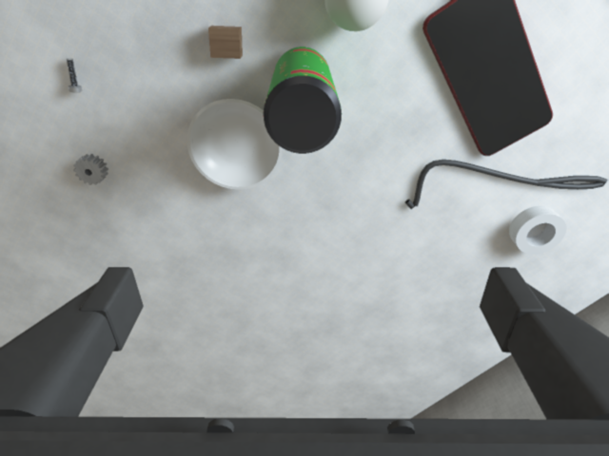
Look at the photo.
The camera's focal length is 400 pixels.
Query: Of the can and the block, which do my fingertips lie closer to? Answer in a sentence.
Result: Of the can and the block, the one closer to the gripper's fingertips is the can.
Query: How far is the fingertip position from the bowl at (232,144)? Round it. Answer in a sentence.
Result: The distance from the fingertips to the bowl is 12 in.
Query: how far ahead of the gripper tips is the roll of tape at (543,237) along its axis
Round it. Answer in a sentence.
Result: The remaining forward travel before the fingers are even with the roll of tape is 12 in.
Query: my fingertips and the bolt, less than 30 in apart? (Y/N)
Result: Y
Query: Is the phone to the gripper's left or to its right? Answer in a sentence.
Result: Relative to the end effector, the phone falls on the right.
